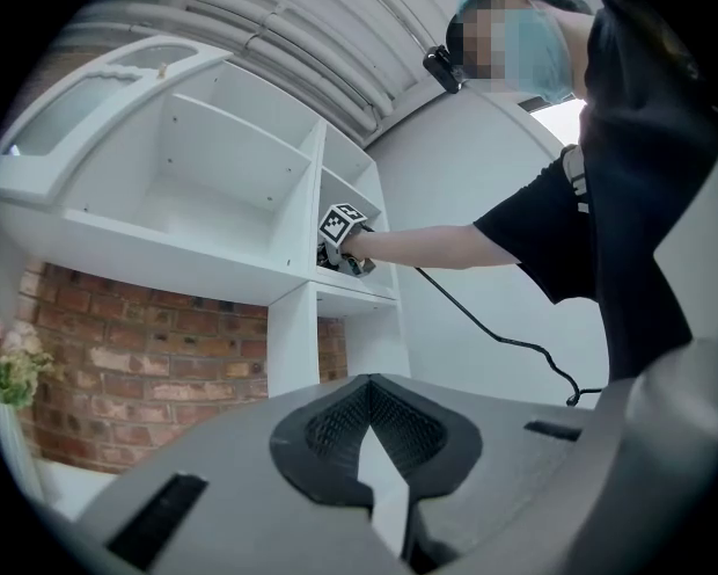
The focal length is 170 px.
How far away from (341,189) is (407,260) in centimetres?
32.3

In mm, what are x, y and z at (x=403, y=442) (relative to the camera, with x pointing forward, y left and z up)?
(70, -22, -79)

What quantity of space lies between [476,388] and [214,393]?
872mm

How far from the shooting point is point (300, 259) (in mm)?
312

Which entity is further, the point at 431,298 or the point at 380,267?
the point at 431,298

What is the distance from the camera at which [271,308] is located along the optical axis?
0.417m

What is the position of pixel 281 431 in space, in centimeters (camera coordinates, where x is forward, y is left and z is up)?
(4.9, 2.8, -5.1)

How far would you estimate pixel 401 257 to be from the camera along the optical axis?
336 millimetres

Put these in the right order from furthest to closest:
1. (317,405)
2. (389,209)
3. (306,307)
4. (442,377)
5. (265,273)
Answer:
(389,209)
(442,377)
(306,307)
(265,273)
(317,405)

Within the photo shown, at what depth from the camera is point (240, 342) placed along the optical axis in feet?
1.423

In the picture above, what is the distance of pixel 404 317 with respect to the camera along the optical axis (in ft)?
2.768

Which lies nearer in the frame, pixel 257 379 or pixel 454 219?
pixel 257 379

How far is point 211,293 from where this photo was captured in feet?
1.075

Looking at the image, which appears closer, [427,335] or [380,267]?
[380,267]

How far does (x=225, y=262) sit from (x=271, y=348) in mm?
249

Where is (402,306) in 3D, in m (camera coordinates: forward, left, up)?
(0.863, -0.219, -0.097)

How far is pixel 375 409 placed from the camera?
0.094 meters

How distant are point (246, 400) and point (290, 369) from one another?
0.263 metres

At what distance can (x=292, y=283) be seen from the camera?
0.305 meters

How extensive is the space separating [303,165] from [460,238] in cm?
41.4

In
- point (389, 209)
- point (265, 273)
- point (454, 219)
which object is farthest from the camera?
point (389, 209)

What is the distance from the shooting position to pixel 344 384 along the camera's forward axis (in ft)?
0.308
